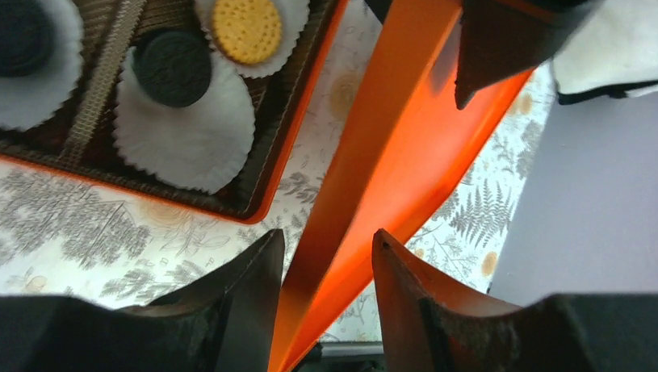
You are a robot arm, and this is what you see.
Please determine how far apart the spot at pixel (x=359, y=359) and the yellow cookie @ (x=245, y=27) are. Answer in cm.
The real-world distance between the spot at pixel (x=359, y=359) and the yellow cookie @ (x=245, y=27) is approximately 34.6 cm.

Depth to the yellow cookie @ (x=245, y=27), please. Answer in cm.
The distance from the camera to the yellow cookie @ (x=245, y=27) is 23.5 cm.

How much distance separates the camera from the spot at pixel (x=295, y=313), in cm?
The camera is separated from the spot at pixel (x=295, y=313) by 13.9 cm.

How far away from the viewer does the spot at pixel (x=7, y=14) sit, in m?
From the viewpoint of this photo, the spot at pixel (x=7, y=14) is 0.172 m away.

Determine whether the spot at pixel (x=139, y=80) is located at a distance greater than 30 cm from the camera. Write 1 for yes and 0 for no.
0

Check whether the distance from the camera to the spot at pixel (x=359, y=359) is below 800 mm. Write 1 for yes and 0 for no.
1

